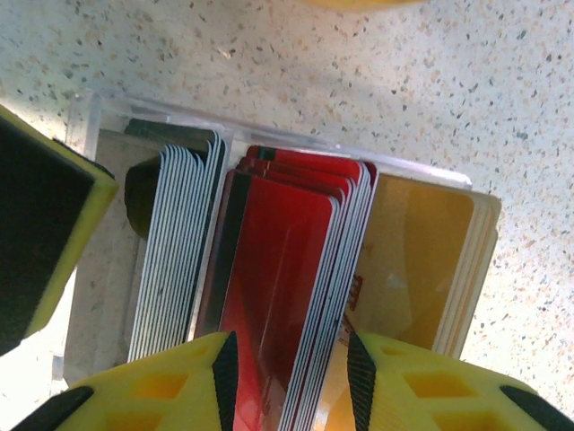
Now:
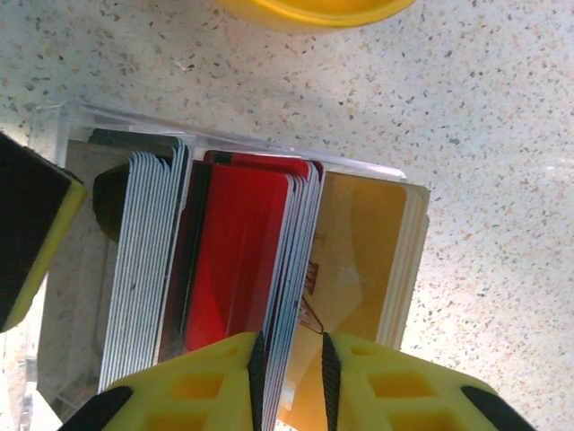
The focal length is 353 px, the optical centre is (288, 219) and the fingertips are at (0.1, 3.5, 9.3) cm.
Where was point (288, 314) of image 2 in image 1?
[327, 331]
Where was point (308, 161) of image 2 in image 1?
[360, 161]
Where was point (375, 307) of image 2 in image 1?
[429, 324]
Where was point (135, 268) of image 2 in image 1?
[163, 271]
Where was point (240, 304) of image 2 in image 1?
[276, 317]
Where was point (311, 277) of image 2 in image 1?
[354, 291]
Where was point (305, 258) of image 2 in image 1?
[350, 270]
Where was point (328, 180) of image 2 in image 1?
[381, 183]
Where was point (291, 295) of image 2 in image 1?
[331, 312]
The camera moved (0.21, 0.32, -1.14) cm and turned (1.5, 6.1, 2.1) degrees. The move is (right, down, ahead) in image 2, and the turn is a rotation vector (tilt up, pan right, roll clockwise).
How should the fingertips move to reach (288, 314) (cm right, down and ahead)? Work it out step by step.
In image 1: (327, 331)
Lens distortion: small
Corrected for the turn = (327, 331) rotated by (-1.5, -6.1, -2.1) degrees = (294, 340)
Parallax in y = 340 − 314 = 26 px
Pixels from centre = 340 − 219 = 121 px
Depth = (focal length × move down − pixels from centre × move ahead) / parallax = (353 × 0.32 − 121 × (-1.14)) / 26 = (112.96 − (-137.94)) / 26 = 250.9 / 26 = 9.7 cm
Right of the camera = (x − centre x) × depth / focal length = (288 − 288) × 9.7 / 353 = 0.0 cm
Down from the camera = (y − centre y) × depth / focal length = (314 − 219) × 9.7 / 353 = 2.6 cm
Offset = (right, down, depth) − fingertips = (0.0, 2.6, 9.7) − (0.1, 3.5, 9.3) = (-0.1, -0.9, 0.4) cm
Between the fingers? maybe
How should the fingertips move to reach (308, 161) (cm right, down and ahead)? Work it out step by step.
In image 1: (360, 161)
Lens distortion: small
Corrected for the turn = (360, 161) rotated by (-1.5, -6.1, -2.1) degrees = (319, 169)
Parallax in x = 319 − 308 = 11 px
Pixels from centre = 319 − 288 = 31 px
Depth = (focal length × move right − pixels from centre × move ahead) / parallax = (353 × 0.21 − 31 × (-1.14)) / 11 = (74.13 − (-35.34)) / 11 = 109.47 / 11 = 10.0 cm
Right of the camera = (x − centre x) × depth / focal length = (308 − 288) × 10.0 / 353 = 0.6 cm
Down from the camera = (y − centre y) × depth / focal length = (161 − 219) × 10.0 / 353 = -1.6 cm
Offset = (right, down, depth) − fingertips = (0.6, -1.6, 10.0) − (0.1, 3.5, 9.3) = (0.5, -5.1, 0.7) cm
Between the fingers? no
